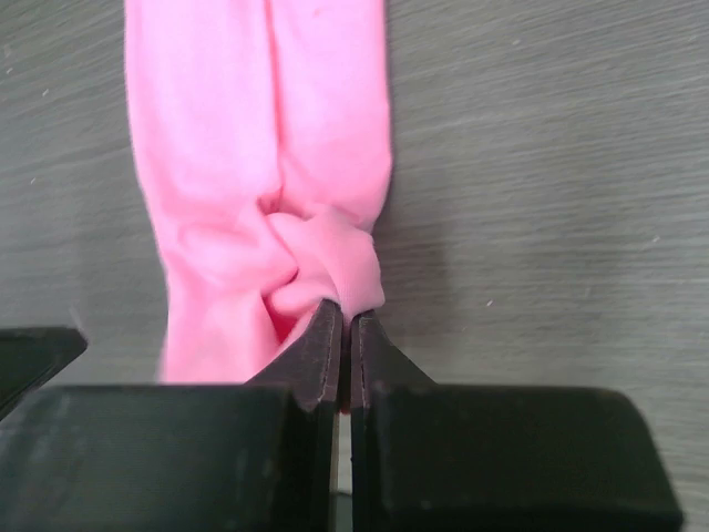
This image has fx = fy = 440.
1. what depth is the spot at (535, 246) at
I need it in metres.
0.205 metres
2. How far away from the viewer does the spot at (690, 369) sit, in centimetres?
18.1 centimetres
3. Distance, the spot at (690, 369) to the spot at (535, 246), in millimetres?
81 millimetres
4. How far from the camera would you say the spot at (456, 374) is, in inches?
8.7 inches
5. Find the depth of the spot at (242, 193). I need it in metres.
0.262 metres
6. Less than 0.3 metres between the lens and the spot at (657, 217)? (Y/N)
Y
